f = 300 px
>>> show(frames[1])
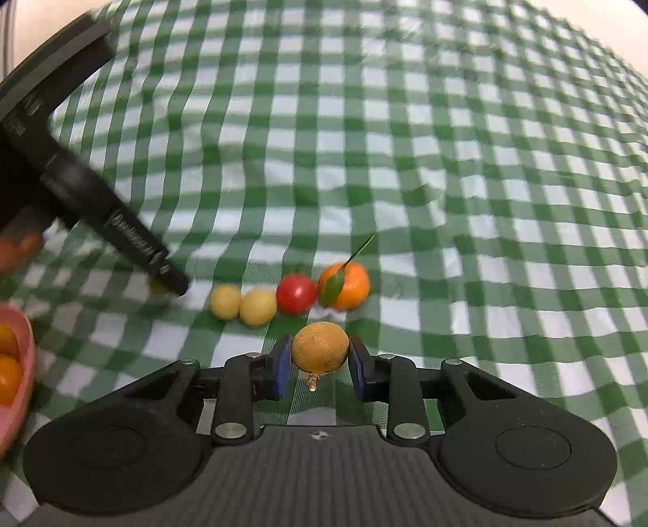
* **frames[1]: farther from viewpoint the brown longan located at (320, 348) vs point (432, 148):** point (432, 148)
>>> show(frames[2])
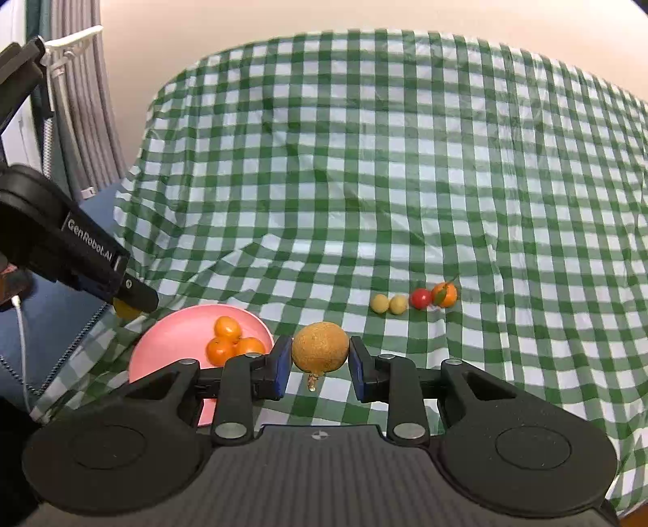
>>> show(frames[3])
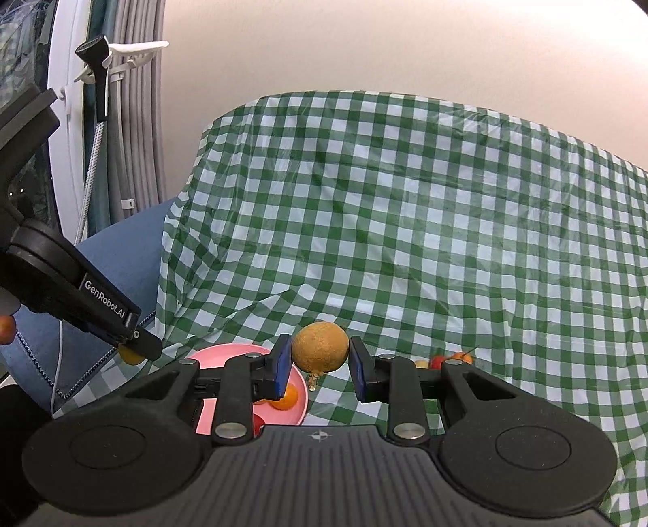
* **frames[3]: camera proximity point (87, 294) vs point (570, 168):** point (87, 294)
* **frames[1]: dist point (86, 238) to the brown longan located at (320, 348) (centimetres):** 36.0
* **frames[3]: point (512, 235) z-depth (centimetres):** 57.7
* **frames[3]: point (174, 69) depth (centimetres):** 82.8
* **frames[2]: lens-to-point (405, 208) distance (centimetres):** 54.6
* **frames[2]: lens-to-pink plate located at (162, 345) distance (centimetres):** 37.9
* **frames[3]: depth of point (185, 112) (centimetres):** 89.8
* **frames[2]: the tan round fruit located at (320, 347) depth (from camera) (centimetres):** 13.2
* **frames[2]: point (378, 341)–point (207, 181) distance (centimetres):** 48.2
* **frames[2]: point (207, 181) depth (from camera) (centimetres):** 60.4
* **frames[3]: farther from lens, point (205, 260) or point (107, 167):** point (107, 167)
